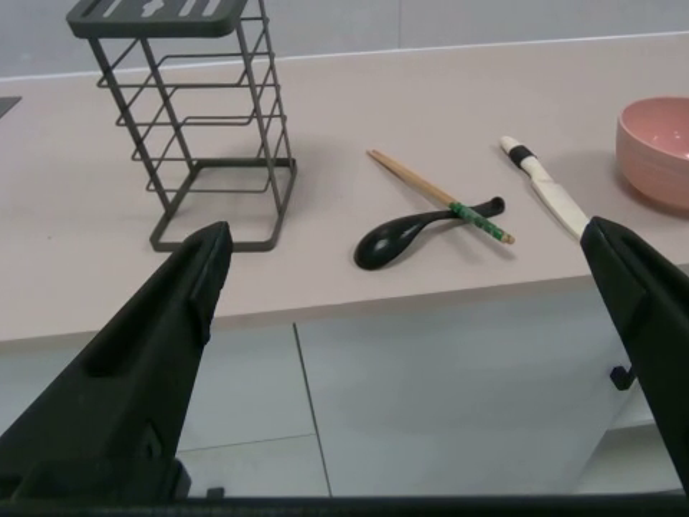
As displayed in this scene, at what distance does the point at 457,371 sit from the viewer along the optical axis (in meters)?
0.483

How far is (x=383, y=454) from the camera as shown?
23.66 inches

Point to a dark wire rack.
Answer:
[200,122]

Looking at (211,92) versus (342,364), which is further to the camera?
(211,92)

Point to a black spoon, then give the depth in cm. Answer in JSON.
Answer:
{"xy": [385, 243], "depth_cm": 40.9}

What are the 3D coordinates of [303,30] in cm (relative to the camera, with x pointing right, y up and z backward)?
(-6.9, 39.3, -81.9)

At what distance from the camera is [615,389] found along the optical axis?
1.796 ft

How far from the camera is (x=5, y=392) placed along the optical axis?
0.454m

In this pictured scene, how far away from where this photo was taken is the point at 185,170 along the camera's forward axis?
0.554m

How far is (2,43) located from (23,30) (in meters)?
0.052

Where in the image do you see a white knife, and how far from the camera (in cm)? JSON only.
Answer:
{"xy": [547, 183], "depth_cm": 47.9}

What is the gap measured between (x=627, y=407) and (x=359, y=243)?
53.1 cm

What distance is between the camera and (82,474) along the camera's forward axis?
0.066 meters

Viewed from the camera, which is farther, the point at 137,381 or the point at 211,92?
the point at 211,92

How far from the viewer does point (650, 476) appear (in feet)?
2.807

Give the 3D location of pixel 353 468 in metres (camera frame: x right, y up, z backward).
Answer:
(0.013, -0.281, -0.622)

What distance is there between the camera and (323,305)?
386 millimetres

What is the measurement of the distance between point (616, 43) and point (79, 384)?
3.386 ft

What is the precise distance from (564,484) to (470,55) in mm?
760

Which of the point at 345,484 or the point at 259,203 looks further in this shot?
the point at 345,484
